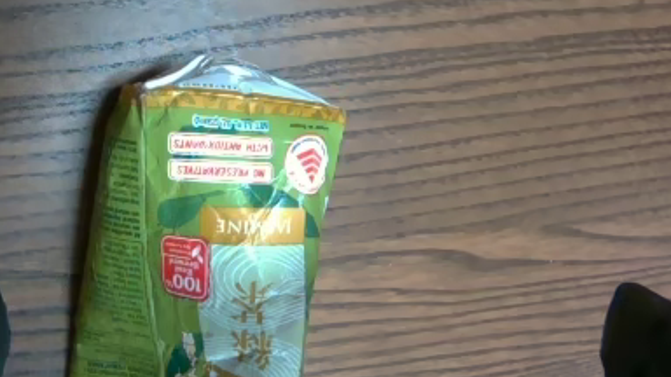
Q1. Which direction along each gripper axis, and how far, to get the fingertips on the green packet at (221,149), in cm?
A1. Left 1.7 centimetres; up 0.7 centimetres; forward 4.3 centimetres

